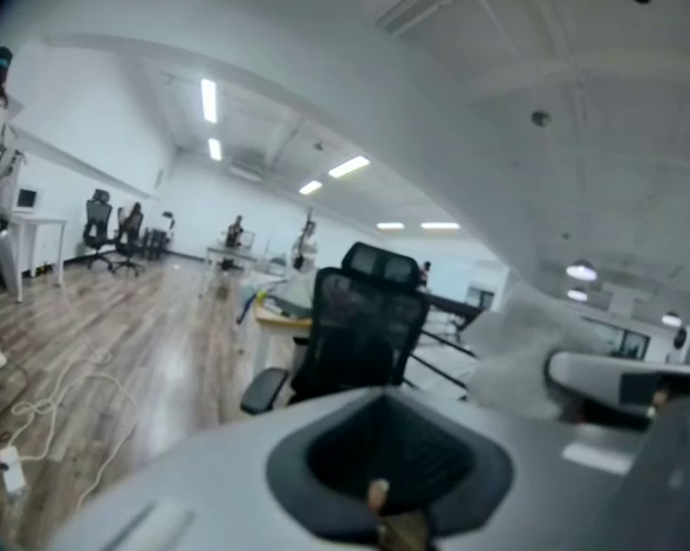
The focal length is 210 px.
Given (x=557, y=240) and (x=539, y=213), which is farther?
(x=557, y=240)

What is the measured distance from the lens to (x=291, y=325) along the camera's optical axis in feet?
2.69

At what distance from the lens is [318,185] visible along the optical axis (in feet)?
17.82

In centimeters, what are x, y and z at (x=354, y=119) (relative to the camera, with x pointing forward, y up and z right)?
(150.8, 130.1, 4.0)

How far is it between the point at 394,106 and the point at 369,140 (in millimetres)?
443

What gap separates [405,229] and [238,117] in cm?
496.9

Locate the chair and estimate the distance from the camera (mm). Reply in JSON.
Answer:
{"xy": [358, 335], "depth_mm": 829}

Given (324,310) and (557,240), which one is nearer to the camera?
(324,310)

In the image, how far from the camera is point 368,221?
6.16m

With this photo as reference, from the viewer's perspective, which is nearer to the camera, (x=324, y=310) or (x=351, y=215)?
(x=324, y=310)

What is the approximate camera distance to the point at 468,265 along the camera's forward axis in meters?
4.95

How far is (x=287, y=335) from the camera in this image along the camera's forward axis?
0.82m

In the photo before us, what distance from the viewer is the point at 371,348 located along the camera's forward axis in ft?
2.69

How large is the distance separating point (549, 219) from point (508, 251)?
0.99 m

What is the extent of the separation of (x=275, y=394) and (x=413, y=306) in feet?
2.10

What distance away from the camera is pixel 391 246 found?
6.14m

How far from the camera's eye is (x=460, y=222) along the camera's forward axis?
2.67 m

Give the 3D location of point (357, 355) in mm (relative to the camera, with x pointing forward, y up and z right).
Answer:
(811, -332, 45)
